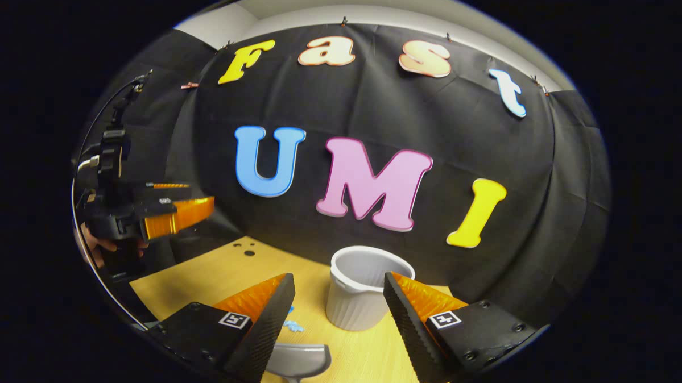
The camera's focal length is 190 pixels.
Which of these is closer to the viewer: the white ribbed bin at pixel 364,298 or the tabletop at pixel 211,275? Format: JSON
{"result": "white ribbed bin"}
What is the true 3D distance from the white ribbed bin at pixel 364,298 to the tabletop at pixel 211,275 in cm? A rough figure will do. Format: JSON
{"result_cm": 60}
I want the depth gap: how far behind the surface at 479,120 is the surface at 463,265 in cm? A rough figure will do. Format: JSON
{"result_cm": 13}
